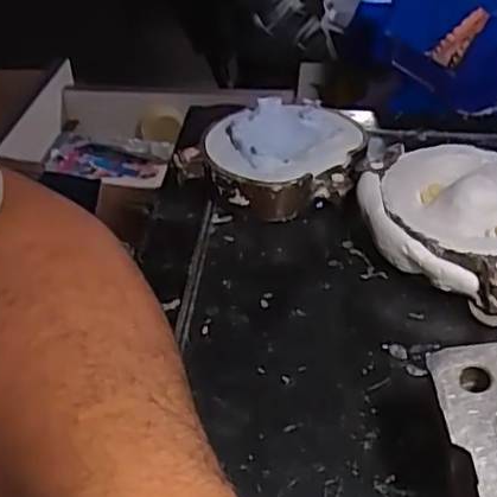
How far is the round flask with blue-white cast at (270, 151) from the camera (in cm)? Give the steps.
Opposite edges: (173, 156), (364, 156)
Real size ≈ 11.3 cm
Size in the image = 364 − 173 = 191 px
Focal length ≈ 720 px
Depth = focal length × real size / size in the image = 720 × 11.3 / 191 = 42.6 cm
